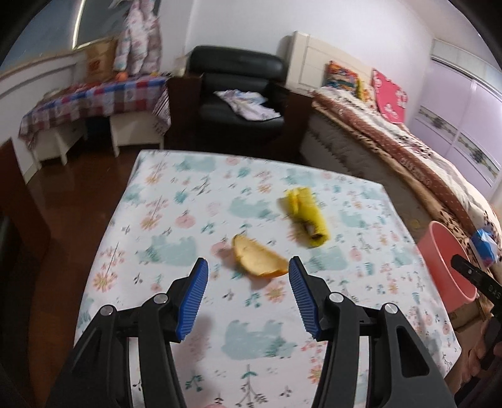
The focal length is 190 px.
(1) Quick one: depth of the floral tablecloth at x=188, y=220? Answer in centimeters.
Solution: about 22.8 cm
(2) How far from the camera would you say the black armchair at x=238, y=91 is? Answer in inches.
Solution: about 47.1 in
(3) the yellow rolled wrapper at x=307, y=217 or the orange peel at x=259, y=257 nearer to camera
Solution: the orange peel
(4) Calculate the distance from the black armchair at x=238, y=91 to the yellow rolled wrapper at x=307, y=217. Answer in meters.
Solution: about 1.308 m
